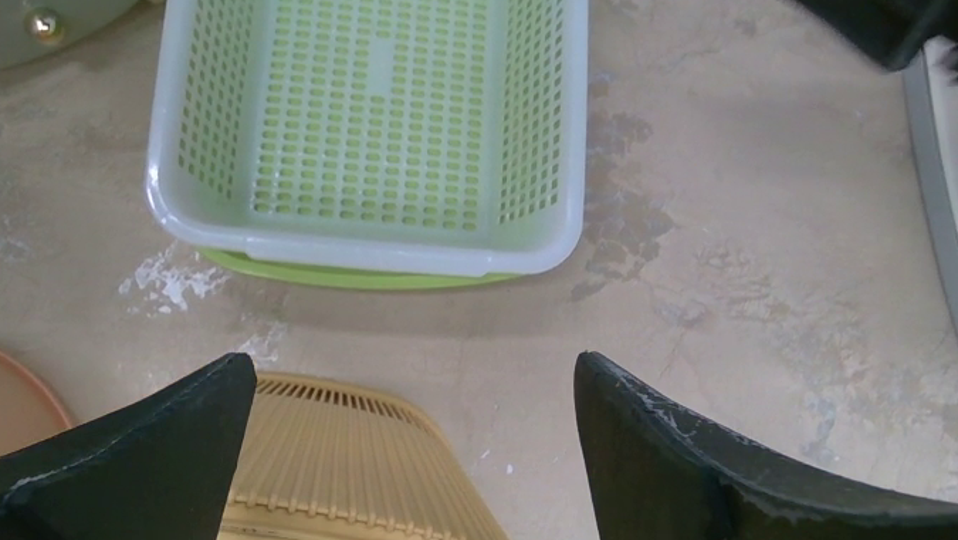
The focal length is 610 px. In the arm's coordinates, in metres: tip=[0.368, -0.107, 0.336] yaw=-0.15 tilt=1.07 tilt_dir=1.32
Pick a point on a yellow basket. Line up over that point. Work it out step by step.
Yellow basket: pixel (364, 486)
Spot straight below the gripper: (361, 386)
Offset right in the image ≈ -0.010 m
Offset up in the image ≈ -0.035 m
Image right, in the arm's axes = (cos(yaw), sin(yaw)) = (cos(-0.15), sin(-0.15)) = (0.989, -0.149)
Image up, in the arm's axes = (-sin(yaw), cos(yaw)) = (0.149, 0.989)
Move = offset right × image right + offset up × image up = -0.010 × (0.989, -0.149) + (-0.035) × (0.149, 0.989) = (-0.015, -0.033) m
Target = tip + move = (0.368, -0.107) + (-0.015, -0.033) = (0.353, -0.140) m
Length of the move = √((-0.015)² + (-0.033)²) = 0.036 m
Lined up before the move (within 0.02 m)? 0.036 ≥ 0.02, so no
